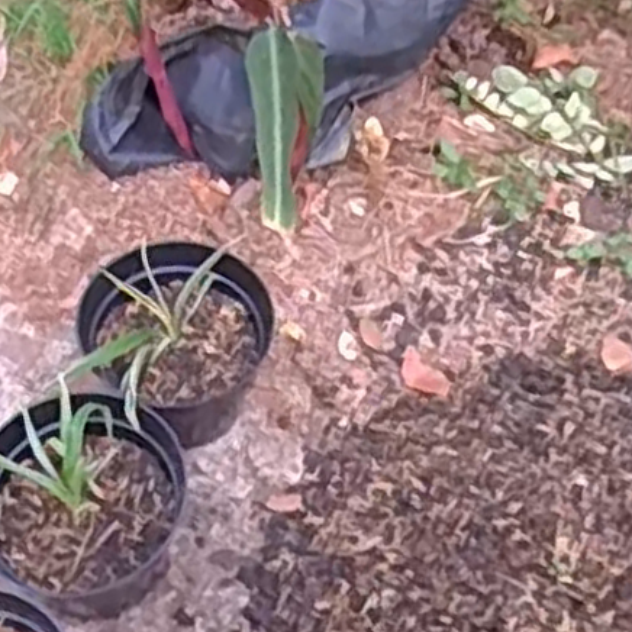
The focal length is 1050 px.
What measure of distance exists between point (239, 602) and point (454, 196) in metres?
0.366

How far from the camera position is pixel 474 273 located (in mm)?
818

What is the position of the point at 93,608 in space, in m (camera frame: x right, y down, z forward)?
(-0.144, 0.188, 0.678)

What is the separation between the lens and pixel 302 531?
2.324ft

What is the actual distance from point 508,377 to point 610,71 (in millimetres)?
372

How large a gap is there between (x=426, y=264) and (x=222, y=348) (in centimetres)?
19.1

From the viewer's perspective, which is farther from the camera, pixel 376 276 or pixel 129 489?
pixel 376 276

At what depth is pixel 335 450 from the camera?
0.750 m

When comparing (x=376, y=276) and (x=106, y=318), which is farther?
(x=376, y=276)

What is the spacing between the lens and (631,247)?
2.804 ft

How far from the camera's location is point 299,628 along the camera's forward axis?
2.169 feet

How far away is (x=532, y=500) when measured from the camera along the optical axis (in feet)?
1.997

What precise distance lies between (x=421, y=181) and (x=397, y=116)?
0.237 ft

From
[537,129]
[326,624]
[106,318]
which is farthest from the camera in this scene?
[537,129]

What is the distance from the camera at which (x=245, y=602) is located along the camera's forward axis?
0.689 metres

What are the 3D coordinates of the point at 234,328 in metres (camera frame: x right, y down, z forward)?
(-0.057, 0.008, 0.728)

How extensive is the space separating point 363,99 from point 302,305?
192mm

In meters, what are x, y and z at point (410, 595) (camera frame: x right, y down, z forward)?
(0.054, 0.159, 0.613)

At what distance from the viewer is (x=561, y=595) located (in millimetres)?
575

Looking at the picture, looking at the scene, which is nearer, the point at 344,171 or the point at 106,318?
the point at 106,318

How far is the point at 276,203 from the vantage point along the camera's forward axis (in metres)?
0.666

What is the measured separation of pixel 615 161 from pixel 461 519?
41.7cm

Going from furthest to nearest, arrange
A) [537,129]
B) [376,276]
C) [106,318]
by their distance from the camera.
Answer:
1. [537,129]
2. [376,276]
3. [106,318]
